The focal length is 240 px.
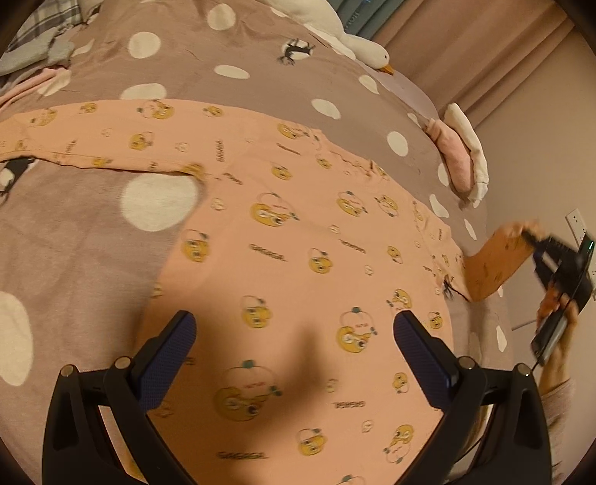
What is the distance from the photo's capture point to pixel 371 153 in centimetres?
39.6

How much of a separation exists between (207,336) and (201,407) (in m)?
0.05

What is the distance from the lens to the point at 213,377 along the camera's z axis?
0.403 ft

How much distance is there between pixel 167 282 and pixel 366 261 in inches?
7.42

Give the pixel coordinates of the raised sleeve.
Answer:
[493, 263]

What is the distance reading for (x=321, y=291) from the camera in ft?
0.64

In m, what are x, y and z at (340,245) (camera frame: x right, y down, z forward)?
(0.043, 0.003, 0.233)

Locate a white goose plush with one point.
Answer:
(335, 29)

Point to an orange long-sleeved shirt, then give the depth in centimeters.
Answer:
[297,240], 20.9 centimeters

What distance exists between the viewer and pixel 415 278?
269 millimetres

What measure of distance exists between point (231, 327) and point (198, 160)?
151 millimetres

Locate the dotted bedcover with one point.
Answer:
(67,240)

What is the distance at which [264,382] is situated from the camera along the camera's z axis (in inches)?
5.38

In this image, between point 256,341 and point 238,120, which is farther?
point 238,120

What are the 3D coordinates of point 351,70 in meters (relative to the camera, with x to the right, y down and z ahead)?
(0.124, -0.399, 0.432)

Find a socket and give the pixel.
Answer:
(577, 224)

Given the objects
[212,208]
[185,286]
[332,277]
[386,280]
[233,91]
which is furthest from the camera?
[233,91]

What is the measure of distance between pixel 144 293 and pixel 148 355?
0.265 ft

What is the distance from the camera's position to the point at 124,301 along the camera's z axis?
0.389 ft

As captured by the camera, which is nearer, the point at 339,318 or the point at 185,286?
the point at 185,286

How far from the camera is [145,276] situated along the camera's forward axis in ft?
0.44

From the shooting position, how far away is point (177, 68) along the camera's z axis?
0.26 meters
